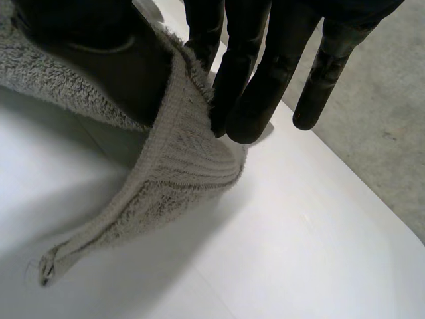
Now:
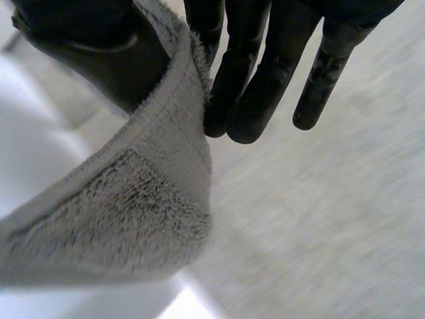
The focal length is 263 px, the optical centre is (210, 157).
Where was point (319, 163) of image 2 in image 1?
out of view
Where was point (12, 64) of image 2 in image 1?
out of view
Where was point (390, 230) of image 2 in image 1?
out of view
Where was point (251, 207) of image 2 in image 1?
[409, 48]
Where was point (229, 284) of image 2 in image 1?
[371, 139]
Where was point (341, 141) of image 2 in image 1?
out of view
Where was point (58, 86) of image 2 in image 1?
out of view
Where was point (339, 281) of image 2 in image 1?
out of view
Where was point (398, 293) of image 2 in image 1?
out of view
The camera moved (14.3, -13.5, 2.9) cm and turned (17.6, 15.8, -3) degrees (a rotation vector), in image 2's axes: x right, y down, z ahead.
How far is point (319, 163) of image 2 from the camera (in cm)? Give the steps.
In image 1: out of view, so can't triangulate
Depth by eye ≈ 57.5 cm
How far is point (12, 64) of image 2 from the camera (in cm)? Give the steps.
In image 1: out of view, so can't triangulate
Depth by eye ≈ 81.9 cm
